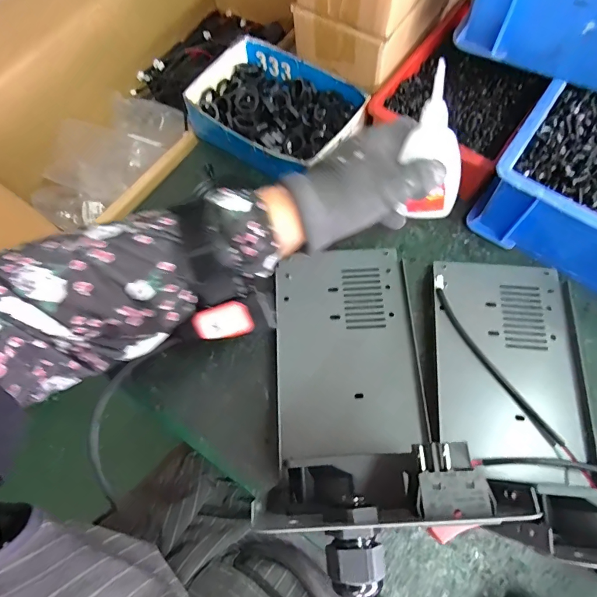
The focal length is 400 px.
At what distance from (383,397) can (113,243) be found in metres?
0.228

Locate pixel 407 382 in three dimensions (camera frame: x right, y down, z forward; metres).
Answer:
(0.088, 0.068, 0.325)

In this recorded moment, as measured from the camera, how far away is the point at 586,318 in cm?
35.8

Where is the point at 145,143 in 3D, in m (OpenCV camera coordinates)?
(-0.217, -0.219, 0.569)

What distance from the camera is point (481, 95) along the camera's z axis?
15.62 inches

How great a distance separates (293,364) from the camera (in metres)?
0.332

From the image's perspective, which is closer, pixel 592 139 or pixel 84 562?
pixel 84 562

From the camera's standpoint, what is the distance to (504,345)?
337 millimetres

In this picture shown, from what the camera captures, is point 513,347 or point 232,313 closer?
point 232,313

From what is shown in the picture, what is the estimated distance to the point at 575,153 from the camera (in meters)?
0.331

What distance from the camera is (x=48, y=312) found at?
0.796 feet

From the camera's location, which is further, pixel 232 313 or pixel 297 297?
pixel 297 297

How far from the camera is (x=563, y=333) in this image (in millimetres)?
341

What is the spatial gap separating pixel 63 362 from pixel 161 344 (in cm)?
6.5

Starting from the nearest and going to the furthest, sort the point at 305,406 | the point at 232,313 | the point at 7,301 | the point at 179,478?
the point at 7,301 → the point at 232,313 → the point at 305,406 → the point at 179,478

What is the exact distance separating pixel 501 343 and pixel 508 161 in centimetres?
14.8

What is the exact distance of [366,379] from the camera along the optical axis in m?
0.330

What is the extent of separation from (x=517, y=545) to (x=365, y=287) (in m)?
0.227

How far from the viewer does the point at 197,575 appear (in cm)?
32.5

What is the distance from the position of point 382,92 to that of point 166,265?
0.892ft

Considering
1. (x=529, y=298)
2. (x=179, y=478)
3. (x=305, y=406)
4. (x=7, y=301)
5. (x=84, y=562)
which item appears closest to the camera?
(x=84, y=562)

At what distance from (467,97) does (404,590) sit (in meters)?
0.434

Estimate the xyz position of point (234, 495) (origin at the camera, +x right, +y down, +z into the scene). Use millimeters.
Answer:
(-64, 196, 399)
